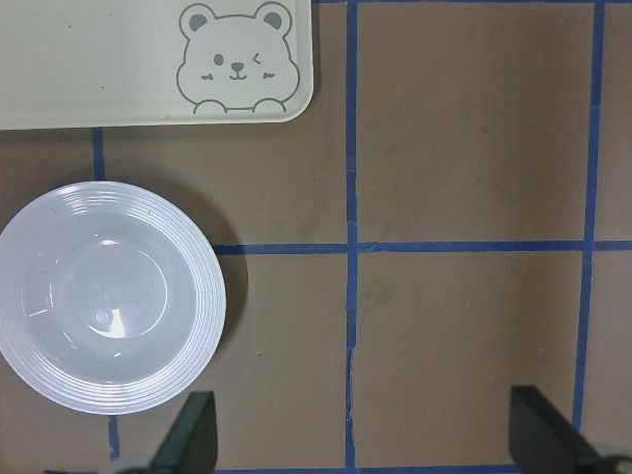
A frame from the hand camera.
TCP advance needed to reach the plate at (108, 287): 31.0 centimetres
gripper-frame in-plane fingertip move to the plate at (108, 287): left by 22.4 centimetres and down by 3.8 centimetres
